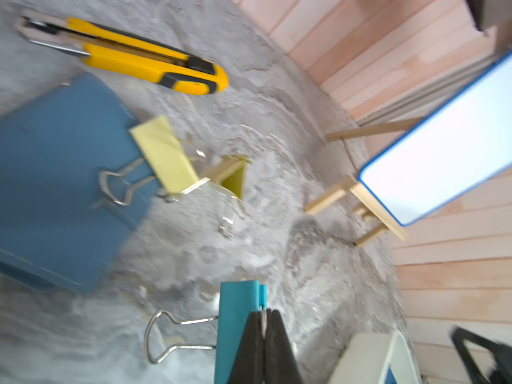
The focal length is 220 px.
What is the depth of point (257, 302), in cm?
9.9
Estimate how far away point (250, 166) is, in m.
0.26
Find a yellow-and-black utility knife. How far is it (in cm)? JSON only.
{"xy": [112, 50], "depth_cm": 15.1}
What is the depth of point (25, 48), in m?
0.13
